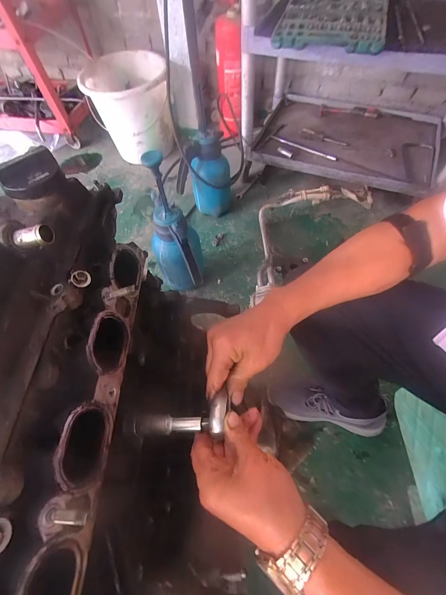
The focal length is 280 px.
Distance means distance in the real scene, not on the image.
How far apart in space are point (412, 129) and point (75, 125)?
1321mm

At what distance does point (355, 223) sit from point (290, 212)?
0.797 feet

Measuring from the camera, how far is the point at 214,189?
0.954 metres

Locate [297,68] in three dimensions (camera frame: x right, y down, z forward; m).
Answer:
(0.317, -0.981, 1.220)

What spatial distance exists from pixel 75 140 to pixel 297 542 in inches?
60.10

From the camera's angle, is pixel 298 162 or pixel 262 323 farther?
pixel 298 162

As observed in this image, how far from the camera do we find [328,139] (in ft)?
3.506

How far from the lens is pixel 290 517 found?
0.215m

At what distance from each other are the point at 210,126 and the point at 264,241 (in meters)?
0.868

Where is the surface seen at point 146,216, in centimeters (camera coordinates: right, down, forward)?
(-29.3, -30.8, 108.4)

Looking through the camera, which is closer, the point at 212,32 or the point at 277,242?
the point at 277,242

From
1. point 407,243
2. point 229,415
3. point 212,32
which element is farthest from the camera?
point 212,32

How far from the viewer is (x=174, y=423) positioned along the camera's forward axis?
306 mm

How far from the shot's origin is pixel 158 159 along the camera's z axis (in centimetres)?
53.6

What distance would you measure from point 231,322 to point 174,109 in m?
1.279

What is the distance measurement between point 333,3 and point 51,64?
1.245 metres

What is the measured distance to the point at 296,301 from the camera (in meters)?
0.325

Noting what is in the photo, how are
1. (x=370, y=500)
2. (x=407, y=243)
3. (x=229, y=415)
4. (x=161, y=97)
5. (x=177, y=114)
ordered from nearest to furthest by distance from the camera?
1. (x=229, y=415)
2. (x=407, y=243)
3. (x=370, y=500)
4. (x=161, y=97)
5. (x=177, y=114)

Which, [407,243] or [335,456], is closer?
[407,243]

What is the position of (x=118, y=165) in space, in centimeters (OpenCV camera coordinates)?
(-47.8, -60.4, 130.0)

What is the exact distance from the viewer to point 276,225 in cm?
102.0

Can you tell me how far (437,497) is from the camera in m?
0.534

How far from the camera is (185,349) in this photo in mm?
492
